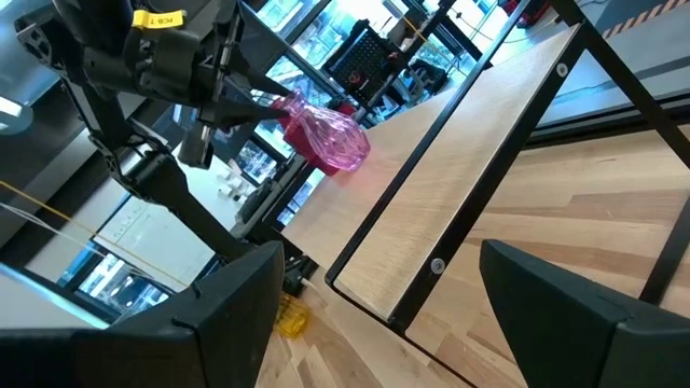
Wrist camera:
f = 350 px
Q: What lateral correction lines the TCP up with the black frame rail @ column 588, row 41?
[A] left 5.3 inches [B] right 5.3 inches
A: B
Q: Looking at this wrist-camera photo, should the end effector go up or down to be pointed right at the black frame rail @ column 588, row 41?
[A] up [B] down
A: A
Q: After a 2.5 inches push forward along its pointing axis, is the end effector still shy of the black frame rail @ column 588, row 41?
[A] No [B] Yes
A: B
